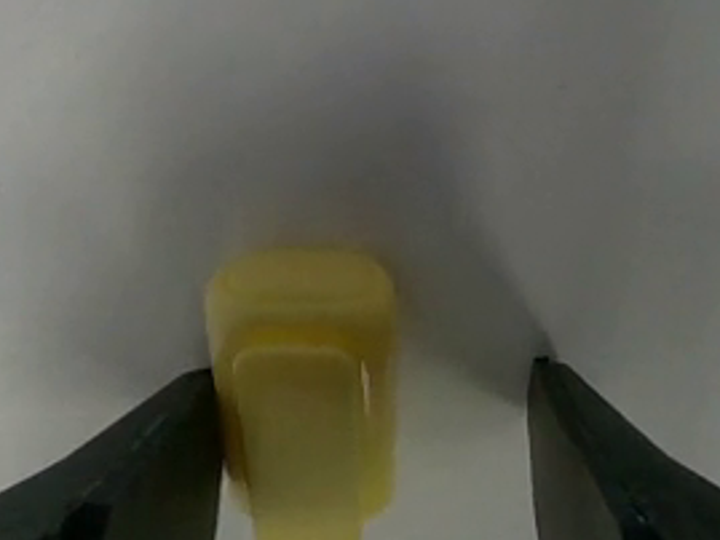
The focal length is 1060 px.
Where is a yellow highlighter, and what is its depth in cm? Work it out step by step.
Pixel: (295, 319)
Endpoints: (223, 407), (392, 407)
Span in pixels = 392 - 223 = 169 px
True span ≈ 2.2 cm
Distance from the camera = focal length · true span / span in pixels = 1060 · 2.2 / 169 = 13.8 cm
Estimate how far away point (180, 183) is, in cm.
13.3
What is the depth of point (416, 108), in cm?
12.6
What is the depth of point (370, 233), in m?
0.14
